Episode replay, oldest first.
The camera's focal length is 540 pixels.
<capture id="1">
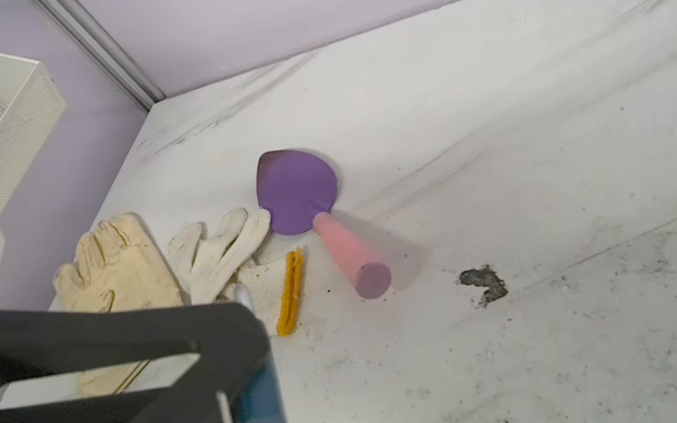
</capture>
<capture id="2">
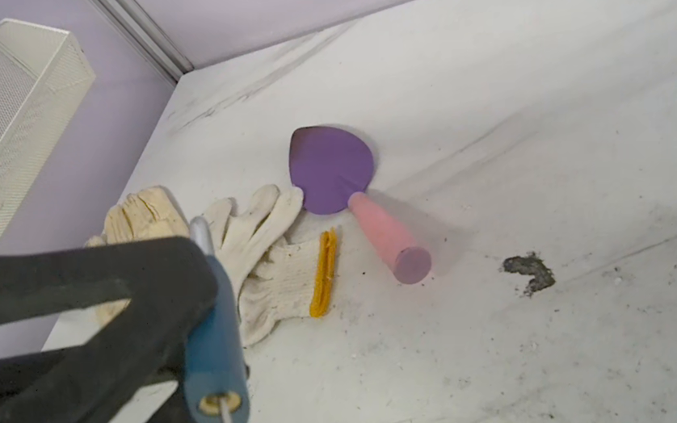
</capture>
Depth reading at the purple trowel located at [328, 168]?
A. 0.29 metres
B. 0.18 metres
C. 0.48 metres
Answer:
C.
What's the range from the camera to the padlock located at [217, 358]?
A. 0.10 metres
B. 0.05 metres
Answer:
A.
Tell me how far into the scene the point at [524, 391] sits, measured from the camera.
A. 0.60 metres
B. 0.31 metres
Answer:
B.
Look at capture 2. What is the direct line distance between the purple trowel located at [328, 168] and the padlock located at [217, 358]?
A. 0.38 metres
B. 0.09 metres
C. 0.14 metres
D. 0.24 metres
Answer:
A.
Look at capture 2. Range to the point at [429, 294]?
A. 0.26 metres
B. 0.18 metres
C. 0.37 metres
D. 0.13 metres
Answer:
C.
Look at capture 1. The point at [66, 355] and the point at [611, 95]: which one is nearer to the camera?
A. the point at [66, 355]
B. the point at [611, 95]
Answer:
A.
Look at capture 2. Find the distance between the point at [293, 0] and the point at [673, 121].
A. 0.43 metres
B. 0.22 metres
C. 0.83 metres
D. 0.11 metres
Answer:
A.
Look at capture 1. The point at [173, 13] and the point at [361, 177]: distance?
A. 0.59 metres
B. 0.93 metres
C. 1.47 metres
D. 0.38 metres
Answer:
D.
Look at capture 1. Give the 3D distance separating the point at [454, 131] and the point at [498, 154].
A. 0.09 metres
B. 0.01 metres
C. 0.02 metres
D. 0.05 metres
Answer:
D.
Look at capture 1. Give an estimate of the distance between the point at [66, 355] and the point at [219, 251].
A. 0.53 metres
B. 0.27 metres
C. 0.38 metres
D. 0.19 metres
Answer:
C.
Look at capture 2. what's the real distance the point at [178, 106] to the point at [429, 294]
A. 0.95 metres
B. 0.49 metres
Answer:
B.
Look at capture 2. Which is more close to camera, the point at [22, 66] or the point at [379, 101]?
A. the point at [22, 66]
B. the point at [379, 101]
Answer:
B.
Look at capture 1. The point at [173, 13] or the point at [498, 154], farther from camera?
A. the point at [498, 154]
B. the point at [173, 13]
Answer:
B.
